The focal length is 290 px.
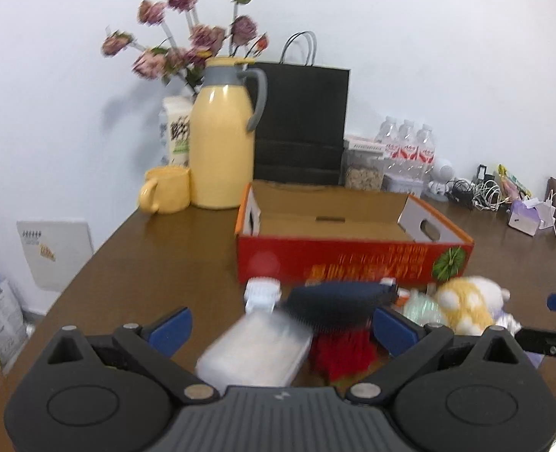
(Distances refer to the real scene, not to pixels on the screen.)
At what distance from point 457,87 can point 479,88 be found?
4.18 inches

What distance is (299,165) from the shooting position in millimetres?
703

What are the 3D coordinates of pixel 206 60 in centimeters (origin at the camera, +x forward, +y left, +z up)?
(50.0, 14.6, 33.9)

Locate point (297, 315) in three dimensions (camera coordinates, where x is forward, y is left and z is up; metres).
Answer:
(0.231, -0.016, -0.075)

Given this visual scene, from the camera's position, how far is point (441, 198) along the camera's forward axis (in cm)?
80.2

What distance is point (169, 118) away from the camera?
1.889ft

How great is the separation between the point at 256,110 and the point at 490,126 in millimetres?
849

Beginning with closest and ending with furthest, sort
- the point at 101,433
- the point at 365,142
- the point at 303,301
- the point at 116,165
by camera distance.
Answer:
the point at 101,433 → the point at 303,301 → the point at 365,142 → the point at 116,165

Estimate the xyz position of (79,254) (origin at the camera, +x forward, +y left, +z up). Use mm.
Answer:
(889, 754, -100)

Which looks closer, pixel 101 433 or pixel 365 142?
pixel 101 433

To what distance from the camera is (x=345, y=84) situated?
24.38 inches

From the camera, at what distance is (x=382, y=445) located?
3.9 cm

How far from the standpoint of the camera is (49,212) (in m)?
0.83

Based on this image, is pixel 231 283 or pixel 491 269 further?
pixel 491 269

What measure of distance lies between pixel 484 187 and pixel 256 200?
31.06 inches

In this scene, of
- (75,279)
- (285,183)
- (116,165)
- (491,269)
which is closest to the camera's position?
(75,279)

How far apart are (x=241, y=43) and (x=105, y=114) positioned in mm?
495

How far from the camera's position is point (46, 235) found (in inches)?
33.47

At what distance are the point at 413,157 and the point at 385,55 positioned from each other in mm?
319

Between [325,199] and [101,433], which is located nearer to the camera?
[101,433]

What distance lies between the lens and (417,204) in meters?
0.51

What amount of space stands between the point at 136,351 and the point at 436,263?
1.223 feet

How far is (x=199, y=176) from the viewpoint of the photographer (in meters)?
0.56
